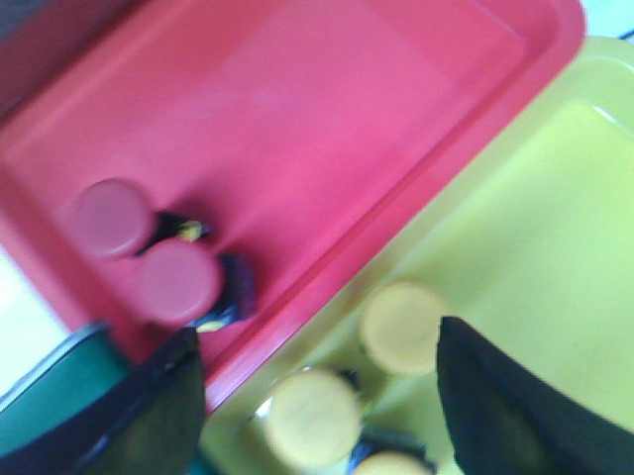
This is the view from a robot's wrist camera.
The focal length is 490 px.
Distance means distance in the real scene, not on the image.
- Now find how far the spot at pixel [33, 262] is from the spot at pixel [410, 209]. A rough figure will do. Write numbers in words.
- eight inches
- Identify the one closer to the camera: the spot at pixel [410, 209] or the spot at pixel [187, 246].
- the spot at pixel [187, 246]
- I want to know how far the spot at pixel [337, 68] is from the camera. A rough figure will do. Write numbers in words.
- twelve inches
